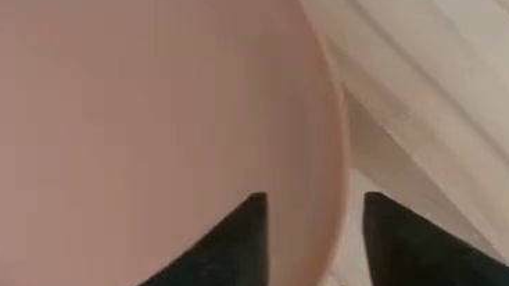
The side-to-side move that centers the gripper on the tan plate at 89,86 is 85 mm left.
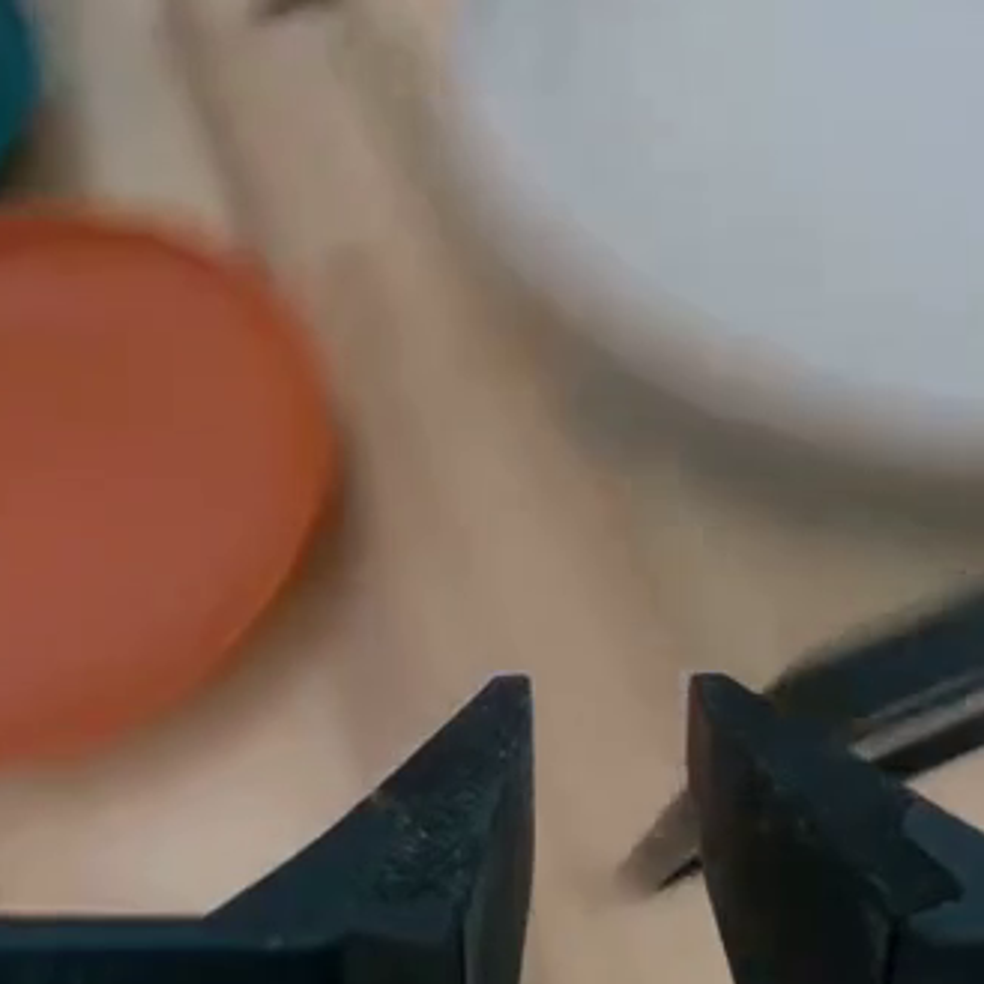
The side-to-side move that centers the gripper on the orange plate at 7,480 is 188 mm left.
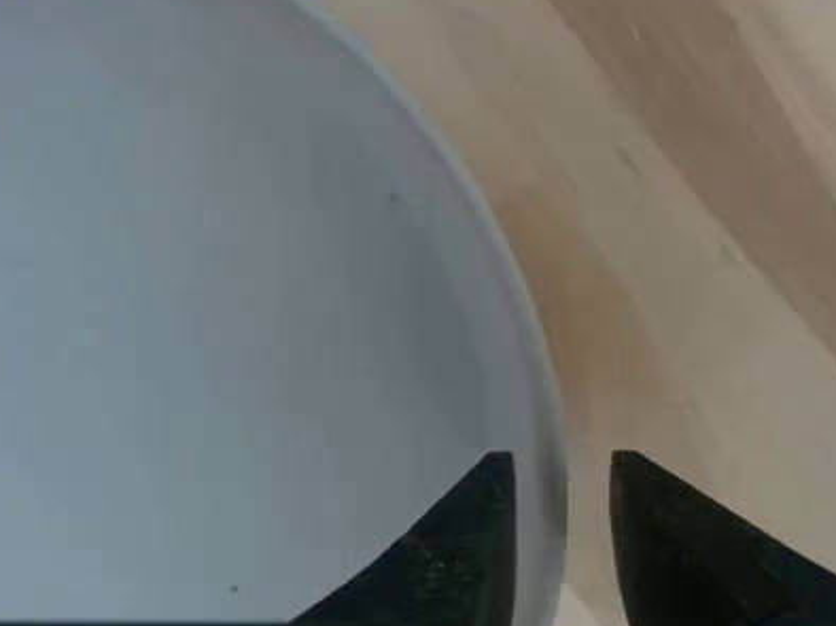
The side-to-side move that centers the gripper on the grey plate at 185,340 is 74 mm left.
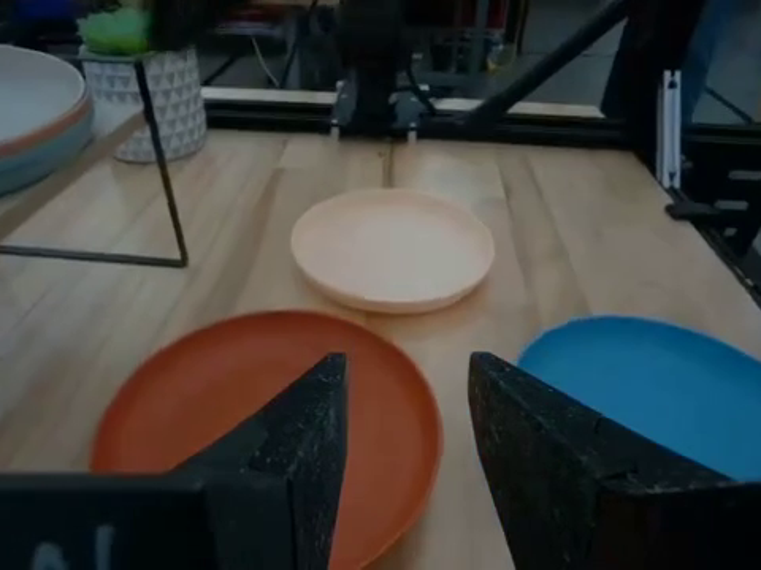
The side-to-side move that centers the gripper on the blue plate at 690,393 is 209 mm right.
